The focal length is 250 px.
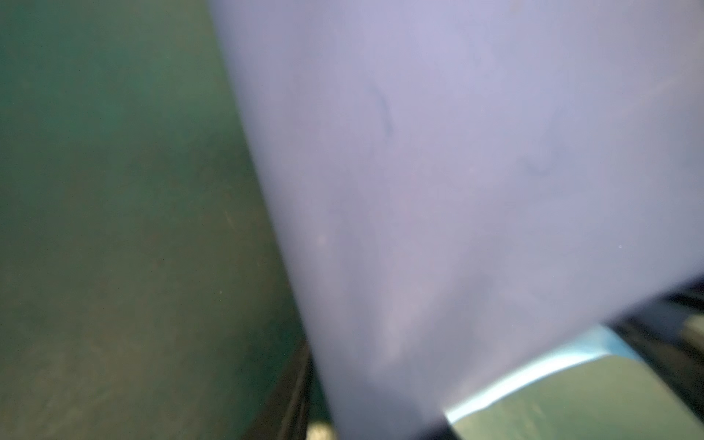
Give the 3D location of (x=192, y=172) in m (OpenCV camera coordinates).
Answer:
(-0.072, -0.017, 0.112)

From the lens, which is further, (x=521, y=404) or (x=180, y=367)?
(x=521, y=404)

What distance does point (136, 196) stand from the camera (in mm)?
107

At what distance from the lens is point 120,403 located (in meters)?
0.097

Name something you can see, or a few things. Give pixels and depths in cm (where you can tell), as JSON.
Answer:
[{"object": "mat", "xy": [114, 228], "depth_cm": 10.4}, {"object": "paper", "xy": [457, 171]}]

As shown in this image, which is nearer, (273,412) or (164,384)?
(273,412)

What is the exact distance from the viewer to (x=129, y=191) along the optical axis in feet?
0.349

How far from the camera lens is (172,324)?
0.104m

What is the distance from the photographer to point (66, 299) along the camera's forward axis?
97 millimetres

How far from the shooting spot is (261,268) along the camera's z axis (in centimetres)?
11.3

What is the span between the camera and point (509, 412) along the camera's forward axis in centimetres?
12.8

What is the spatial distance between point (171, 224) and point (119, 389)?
0.063 metres

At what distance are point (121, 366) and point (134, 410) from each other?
0.057ft

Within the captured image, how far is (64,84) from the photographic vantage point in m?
0.107

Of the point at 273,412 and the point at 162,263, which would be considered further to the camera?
the point at 162,263

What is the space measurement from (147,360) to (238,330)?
35 millimetres

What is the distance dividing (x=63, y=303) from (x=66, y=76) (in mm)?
90

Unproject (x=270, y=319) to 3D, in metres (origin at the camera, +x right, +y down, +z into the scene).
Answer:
(-0.035, 0.045, 0.111)
